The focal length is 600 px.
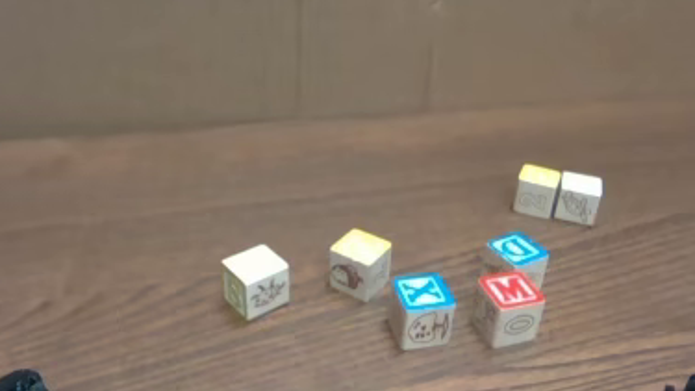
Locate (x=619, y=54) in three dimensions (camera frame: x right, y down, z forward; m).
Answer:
(0.330, -0.171, 0.721)

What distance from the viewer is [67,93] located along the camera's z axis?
563 mm

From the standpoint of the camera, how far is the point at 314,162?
0.554 m

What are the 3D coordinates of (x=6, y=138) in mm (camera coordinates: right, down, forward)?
(-320, -54, 567)

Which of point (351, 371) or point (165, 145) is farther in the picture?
point (165, 145)

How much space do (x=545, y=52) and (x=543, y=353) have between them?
1.440ft

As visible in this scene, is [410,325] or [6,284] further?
[6,284]

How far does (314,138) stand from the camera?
0.599 metres

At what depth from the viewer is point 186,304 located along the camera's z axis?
0.375 m

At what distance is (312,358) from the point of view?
0.341 meters

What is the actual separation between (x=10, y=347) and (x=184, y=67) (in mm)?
322

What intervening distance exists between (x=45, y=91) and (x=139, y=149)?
0.101 meters

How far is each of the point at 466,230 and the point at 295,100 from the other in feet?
0.831

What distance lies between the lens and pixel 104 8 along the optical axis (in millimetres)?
538

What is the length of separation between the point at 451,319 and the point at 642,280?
16.3 cm

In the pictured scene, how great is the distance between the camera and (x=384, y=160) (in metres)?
0.561

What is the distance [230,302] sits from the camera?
1.227ft

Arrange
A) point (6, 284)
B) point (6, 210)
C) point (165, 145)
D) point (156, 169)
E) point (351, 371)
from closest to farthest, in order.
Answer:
point (351, 371) < point (6, 284) < point (6, 210) < point (156, 169) < point (165, 145)

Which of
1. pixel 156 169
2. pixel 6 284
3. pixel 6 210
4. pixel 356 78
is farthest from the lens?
pixel 356 78

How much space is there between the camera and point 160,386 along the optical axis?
31.9 cm

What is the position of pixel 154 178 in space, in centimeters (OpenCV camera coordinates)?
(-16.3, -1.4, 51.3)

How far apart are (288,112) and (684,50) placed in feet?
1.670

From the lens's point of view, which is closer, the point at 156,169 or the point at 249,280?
the point at 249,280
